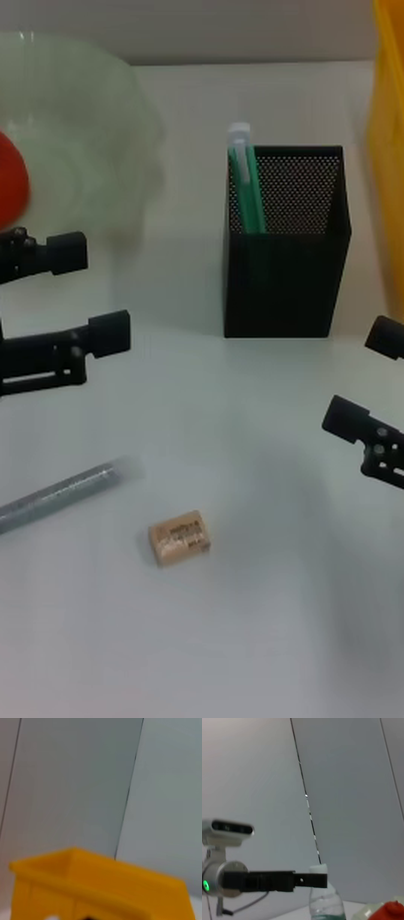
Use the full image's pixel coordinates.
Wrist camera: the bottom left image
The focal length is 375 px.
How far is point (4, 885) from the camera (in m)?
0.57
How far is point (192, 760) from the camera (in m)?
0.90
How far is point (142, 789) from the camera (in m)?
0.92
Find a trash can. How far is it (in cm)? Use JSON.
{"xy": [100, 899], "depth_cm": 41.3}
